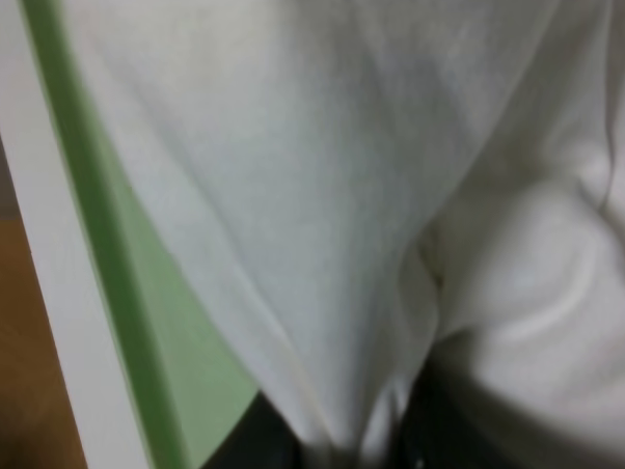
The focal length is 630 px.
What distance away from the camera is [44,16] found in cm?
25.1

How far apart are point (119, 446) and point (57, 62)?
0.482 ft

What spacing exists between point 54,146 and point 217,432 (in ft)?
0.412

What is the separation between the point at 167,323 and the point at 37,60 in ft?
0.388

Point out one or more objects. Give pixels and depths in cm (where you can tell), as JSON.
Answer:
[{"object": "tray", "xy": [165, 339], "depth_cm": 22.2}, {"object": "white short sleeve", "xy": [377, 195]}]

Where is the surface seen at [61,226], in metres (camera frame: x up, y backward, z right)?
(0.003, -0.243, -0.095)

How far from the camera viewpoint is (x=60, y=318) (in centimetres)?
24.1

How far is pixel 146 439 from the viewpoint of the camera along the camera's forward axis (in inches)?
8.70

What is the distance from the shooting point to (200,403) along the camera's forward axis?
21.5cm

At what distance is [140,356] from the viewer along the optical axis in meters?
0.225

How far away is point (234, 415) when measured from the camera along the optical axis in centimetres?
21.1

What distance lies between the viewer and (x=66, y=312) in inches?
9.46

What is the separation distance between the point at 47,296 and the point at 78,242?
2.5 centimetres

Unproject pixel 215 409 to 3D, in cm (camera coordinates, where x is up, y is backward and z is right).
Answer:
(-5.9, -21.3, -3.2)

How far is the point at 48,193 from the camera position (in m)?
0.246
